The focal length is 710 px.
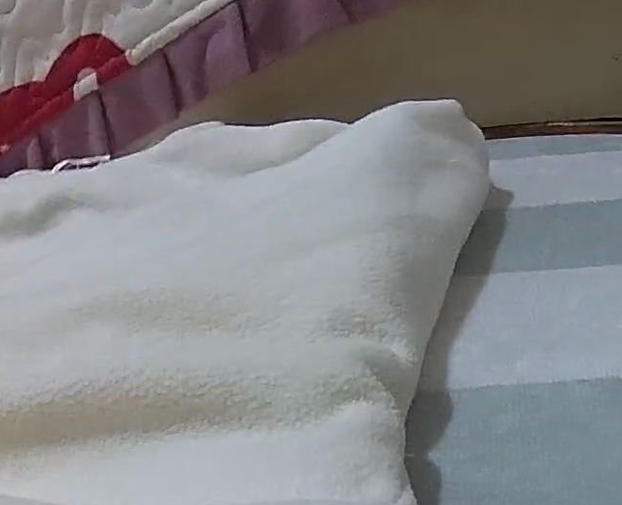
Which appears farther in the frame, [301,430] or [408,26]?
[408,26]

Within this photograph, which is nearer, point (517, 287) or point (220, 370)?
point (220, 370)

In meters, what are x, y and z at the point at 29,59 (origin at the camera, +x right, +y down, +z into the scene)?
(-0.206, -0.146, 0.480)

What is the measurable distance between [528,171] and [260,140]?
0.464 ft

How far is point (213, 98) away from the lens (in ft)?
1.523

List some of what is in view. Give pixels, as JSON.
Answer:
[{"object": "cream fleece garment", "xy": [160, 331]}]

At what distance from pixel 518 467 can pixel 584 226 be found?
0.494 feet

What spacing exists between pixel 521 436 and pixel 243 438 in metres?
0.084

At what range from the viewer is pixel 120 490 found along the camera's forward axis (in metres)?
0.159

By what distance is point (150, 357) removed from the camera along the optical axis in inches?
7.25

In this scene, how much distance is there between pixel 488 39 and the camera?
406mm

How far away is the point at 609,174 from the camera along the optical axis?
0.343 metres

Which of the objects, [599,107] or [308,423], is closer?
[308,423]

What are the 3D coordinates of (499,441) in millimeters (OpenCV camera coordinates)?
(53, 54, 194)

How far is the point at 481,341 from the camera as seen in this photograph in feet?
0.789

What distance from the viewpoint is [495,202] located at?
1.112 ft

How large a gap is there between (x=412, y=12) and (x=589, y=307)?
0.770 ft

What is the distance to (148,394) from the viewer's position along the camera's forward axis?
0.176 meters
